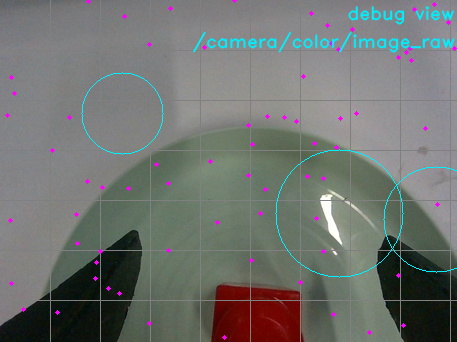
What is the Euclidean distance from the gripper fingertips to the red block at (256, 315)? 0.025 m
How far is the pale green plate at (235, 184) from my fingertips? 0.053 m
